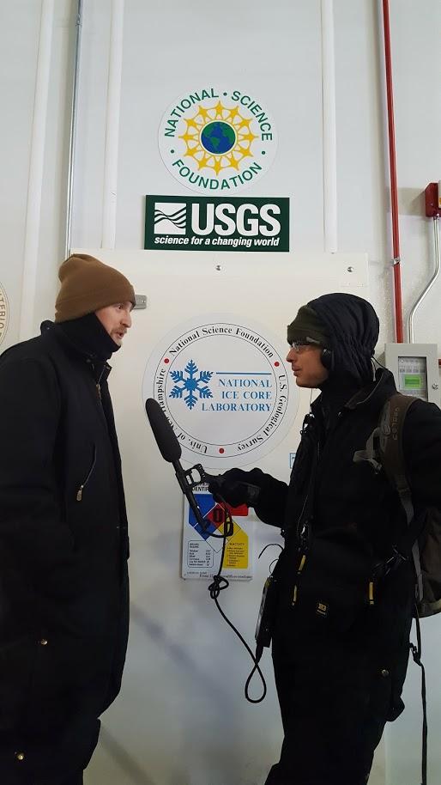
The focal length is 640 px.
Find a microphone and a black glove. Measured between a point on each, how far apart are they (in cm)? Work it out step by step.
Microphone: pixel (173, 458), depth ~ 166.2 cm
Black glove: pixel (237, 487), depth ~ 168.3 cm
Gap across the image ~ 18.2 cm
Depth gap = 168.3 - 166.2 = 2.1 cm
Total distance = sqrt(gap across the image**2 + depth gap**2) = sqrt(18.2**2 + 2.1**2) = 18.3 cm
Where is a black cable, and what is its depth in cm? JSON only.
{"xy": [215, 593], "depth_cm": 197.7}
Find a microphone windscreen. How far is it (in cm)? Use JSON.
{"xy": [163, 431], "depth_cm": 166.4}
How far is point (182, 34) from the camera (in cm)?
226.7
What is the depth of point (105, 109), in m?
2.23
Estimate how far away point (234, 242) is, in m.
2.16
